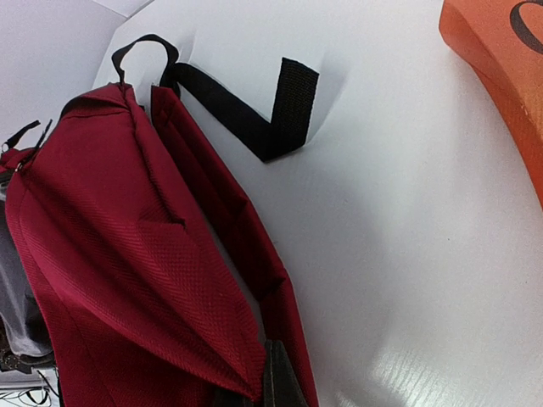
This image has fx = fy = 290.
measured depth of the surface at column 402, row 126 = 13.8 centimetres.
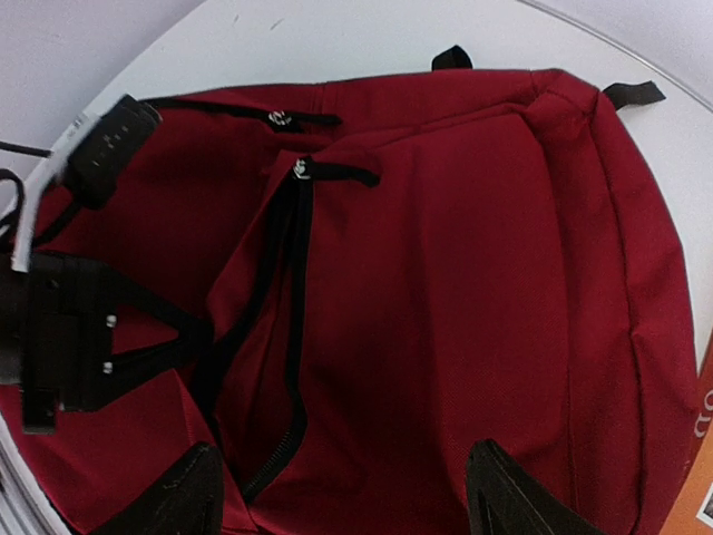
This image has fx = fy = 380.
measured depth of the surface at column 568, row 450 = 14.7 centimetres.
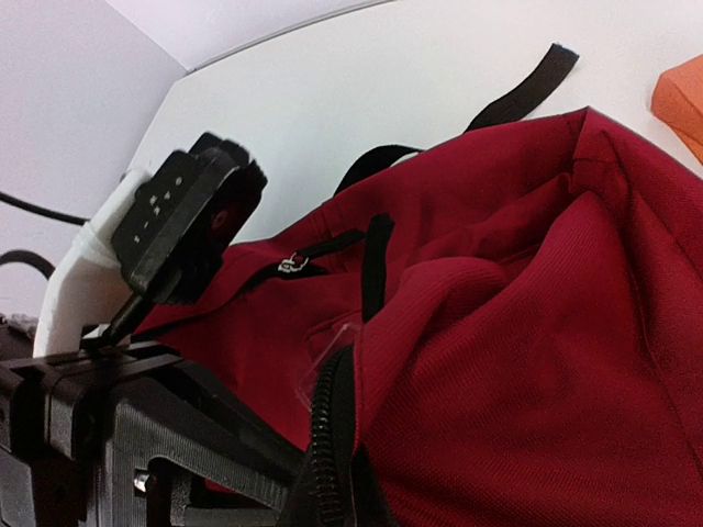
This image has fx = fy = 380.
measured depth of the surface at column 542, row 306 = 15.9 centimetres.
